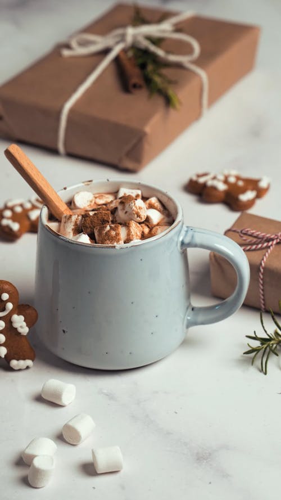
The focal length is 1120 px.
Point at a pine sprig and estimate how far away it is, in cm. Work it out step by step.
Position in the image: (153, 65)
Endpoints: (135, 5), (173, 108)
Size in pixels = sqrt((173 - 135)**2 + (108 - 5)**2) = 110 px
Physical size ~ 9.1 cm
Depth = focal length * physical size / size in pixels = 1120 * 9.1 / 110 = 92.7 cm
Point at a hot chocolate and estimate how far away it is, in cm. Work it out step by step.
Position in the image: (114, 217)
Endpoints: (48, 223), (170, 215)
Size in pixels = sqrt((170 - 48)**2 + (223 - 215)**2) = 122 px
Physical size ~ 7.3 cm
Depth = focal length * physical size / size in pixels = 1120 * 7.3 / 122 = 67.0 cm
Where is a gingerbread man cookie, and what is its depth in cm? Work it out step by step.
Position in the image: (229, 188)
Endpoints: (186, 185), (266, 192)
Size in pixels = sqrt((266 - 186)**2 + (192 - 185)**2) = 80 px
Physical size ~ 6.1 cm
Depth = focal length * physical size / size in pixels = 1120 * 6.1 / 80 = 85.4 cm
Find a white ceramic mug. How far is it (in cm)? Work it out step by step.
Position in the image: (125, 289)
Endpoints: (37, 308), (246, 262)
Size in pixels = sqrt((246 - 37)**2 + (308 - 262)**2) = 214 px
Physical size ~ 12.6 cm
Depth = focal length * physical size / size in pixels = 1120 * 12.6 / 214 = 65.9 cm
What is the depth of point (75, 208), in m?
0.691
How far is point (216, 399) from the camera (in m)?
0.671
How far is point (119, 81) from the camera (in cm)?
93.1
